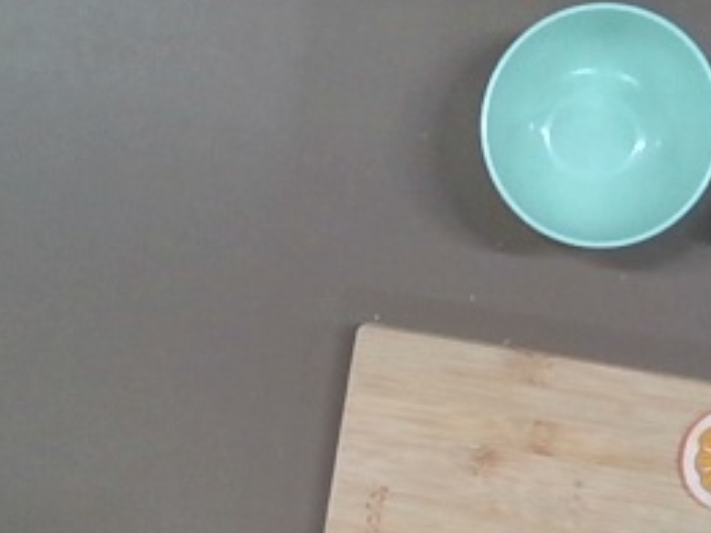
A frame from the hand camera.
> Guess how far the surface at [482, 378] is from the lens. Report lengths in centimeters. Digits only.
57.1
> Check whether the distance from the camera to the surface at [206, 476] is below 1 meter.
Yes
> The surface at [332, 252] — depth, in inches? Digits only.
23.4
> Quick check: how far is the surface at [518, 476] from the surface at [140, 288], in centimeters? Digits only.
23.6
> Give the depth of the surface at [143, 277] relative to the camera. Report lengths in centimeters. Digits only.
60.8
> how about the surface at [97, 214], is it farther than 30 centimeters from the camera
Yes
